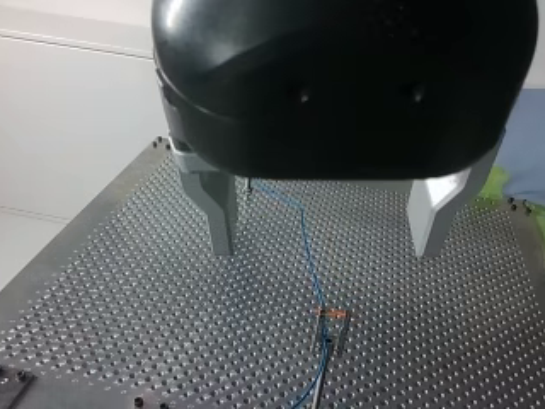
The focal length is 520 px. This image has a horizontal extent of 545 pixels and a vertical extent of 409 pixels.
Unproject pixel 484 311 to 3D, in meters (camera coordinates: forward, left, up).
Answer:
(0.771, -0.320, -0.161)

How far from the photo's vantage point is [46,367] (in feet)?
2.037

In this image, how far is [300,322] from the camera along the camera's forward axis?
0.717m

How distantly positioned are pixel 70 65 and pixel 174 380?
1.319 metres

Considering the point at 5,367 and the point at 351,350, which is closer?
the point at 5,367

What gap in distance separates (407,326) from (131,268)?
0.417 m

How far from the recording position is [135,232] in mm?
865

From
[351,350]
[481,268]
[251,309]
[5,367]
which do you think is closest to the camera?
[5,367]

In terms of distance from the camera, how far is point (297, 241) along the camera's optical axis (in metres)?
0.885

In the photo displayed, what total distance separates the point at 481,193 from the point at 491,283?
31.3 centimetres

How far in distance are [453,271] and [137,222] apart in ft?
1.768

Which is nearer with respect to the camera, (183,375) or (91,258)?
(183,375)

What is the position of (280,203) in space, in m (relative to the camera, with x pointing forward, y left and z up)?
(0.986, -0.015, 0.002)

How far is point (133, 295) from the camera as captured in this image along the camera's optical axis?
0.737 metres

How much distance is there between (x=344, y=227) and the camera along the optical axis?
0.932 metres

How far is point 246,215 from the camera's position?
0.938m

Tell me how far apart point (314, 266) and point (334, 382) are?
0.228m

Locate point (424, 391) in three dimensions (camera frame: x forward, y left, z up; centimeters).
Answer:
(63.3, -18.9, -23.2)

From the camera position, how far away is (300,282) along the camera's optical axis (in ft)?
2.596

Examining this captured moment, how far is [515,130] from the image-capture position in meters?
1.288

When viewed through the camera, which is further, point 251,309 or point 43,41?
point 43,41

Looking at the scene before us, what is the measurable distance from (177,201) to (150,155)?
7.59 inches

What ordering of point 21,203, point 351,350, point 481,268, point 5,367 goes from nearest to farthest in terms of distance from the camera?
point 5,367 < point 351,350 < point 481,268 < point 21,203
